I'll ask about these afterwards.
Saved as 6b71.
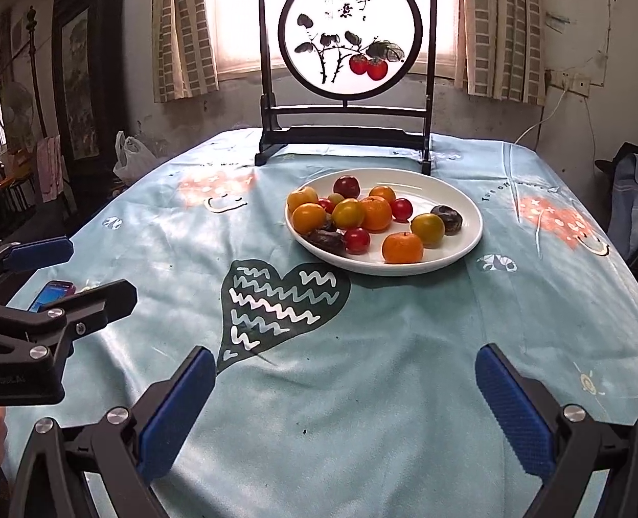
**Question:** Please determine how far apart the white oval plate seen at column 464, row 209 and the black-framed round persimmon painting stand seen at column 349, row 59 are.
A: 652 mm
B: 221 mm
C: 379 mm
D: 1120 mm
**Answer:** C

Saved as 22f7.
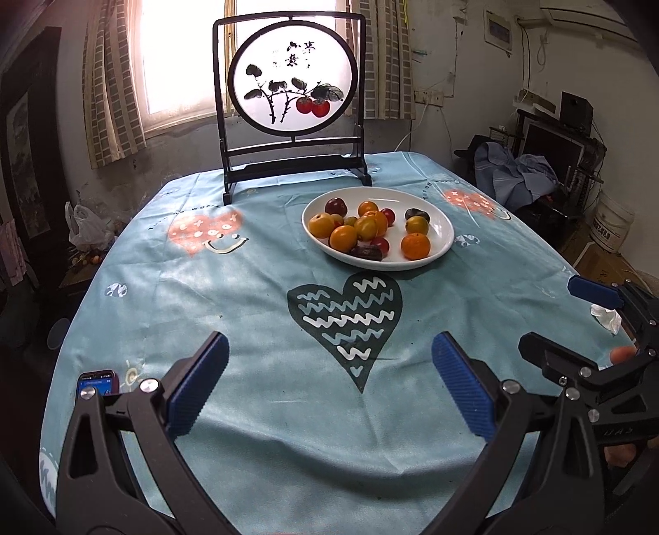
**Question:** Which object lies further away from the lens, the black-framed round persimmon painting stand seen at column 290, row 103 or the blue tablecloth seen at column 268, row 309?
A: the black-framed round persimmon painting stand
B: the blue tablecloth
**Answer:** A

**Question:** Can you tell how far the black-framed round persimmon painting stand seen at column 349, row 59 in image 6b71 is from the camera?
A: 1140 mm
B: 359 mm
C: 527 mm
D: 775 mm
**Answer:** C

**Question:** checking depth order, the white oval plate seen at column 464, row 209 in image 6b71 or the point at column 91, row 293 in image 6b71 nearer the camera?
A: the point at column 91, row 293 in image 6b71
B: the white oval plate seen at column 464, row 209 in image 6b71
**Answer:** A

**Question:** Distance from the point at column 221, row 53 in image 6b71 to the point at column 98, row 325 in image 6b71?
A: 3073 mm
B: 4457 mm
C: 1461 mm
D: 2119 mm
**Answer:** C

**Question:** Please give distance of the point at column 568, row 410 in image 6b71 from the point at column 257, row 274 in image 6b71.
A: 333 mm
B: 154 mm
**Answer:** A

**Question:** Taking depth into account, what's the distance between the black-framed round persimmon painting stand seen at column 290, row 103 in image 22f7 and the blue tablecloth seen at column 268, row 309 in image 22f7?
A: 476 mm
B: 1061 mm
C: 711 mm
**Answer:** A

